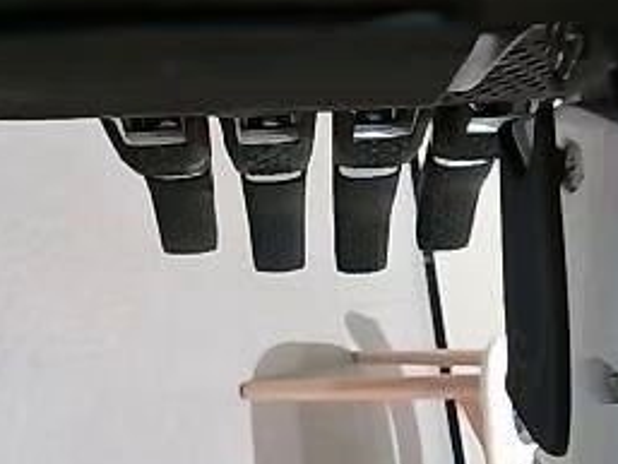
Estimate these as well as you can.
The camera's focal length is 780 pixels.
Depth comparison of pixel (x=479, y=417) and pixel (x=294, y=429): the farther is pixel (x=294, y=429).
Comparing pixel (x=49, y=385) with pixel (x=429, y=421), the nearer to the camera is pixel (x=49, y=385).
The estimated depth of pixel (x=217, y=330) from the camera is 99.1 centimetres.
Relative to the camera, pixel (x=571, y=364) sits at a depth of 7.7 centimetres.
